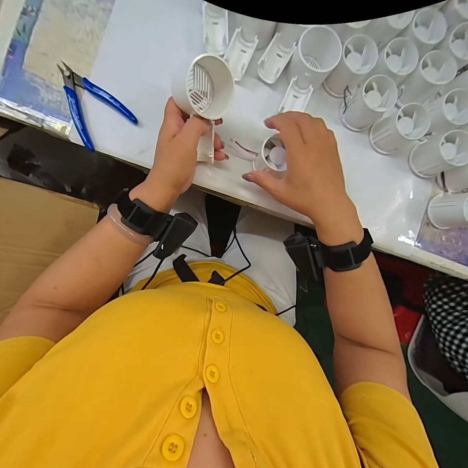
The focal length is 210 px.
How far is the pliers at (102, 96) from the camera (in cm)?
30.0
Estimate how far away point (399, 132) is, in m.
0.299
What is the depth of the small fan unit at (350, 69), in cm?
31.5
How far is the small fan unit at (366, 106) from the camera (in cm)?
32.0
